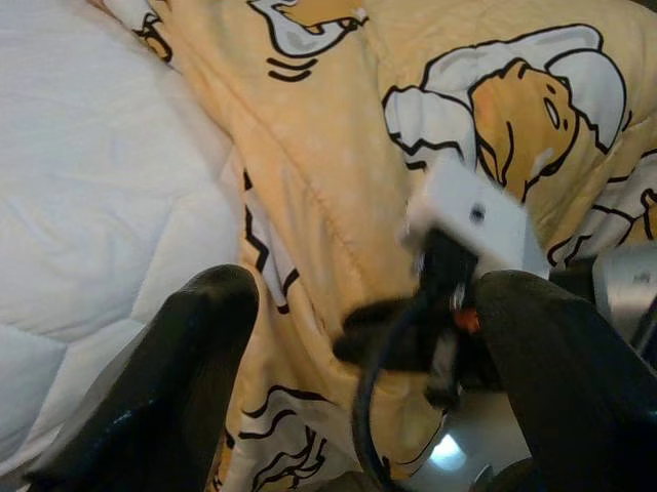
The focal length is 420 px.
(1) If I'm looking through this camera, how far away is the surface at column 223, row 180 (millimeters)? Just the number.
Solution: 305
(2) I'd like the distance from the camera to the surface at column 45, row 167. Report lengths in millimeters. Just the number.
Solution: 305
(3) i need the depth for the surface at column 168, row 47
Report lengths in millimeters. Just the number.
Solution: 384
(4) Camera-to-surface at column 431, row 439 range (millimeters)? Just the number.
Solution: 364
(5) Determine whether the surface at column 163, row 136 is positioned at a distance of less than 140 mm from the camera. Return a boolean.
Solution: False
(6) Check whether the distance from the camera to the surface at column 542, row 339 exceeds 40 mm. Return a boolean.
Solution: True
(7) What's the distance from my viewpoint to the surface at column 133, row 62 (millimeters)? Just the number.
Solution: 413
